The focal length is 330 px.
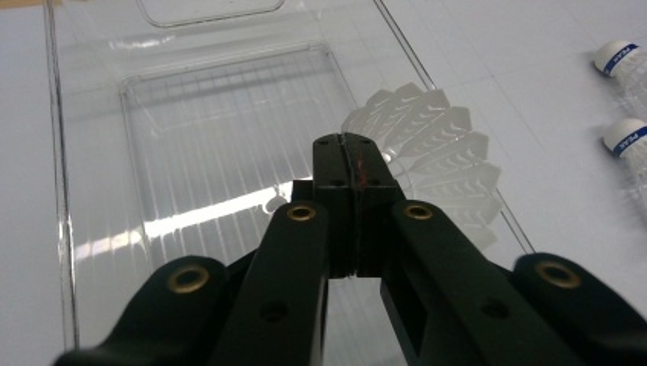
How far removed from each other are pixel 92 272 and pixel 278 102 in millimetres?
151

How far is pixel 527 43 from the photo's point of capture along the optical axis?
0.290m

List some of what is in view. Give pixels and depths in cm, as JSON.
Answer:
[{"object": "tray", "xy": [61, 191], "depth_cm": 19.1}]

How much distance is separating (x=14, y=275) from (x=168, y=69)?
5.99 inches

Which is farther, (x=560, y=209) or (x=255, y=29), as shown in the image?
(x=255, y=29)

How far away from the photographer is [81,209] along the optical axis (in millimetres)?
188

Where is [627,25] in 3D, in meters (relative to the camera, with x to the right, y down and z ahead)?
(0.290, -0.151, 0.315)

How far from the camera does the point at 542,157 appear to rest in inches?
9.52

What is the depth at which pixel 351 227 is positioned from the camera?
9.2cm

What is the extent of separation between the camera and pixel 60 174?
195 millimetres

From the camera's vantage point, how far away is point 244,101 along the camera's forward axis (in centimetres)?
23.1

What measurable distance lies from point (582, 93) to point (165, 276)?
335mm

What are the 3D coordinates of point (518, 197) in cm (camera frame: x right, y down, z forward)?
(13.3, 1.0, 22.5)

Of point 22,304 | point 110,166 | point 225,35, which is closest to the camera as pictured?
point 22,304

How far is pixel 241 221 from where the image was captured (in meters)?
0.196

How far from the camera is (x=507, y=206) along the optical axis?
0.727 ft

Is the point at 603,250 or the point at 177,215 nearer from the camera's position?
the point at 177,215

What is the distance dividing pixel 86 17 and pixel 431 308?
0.307 m
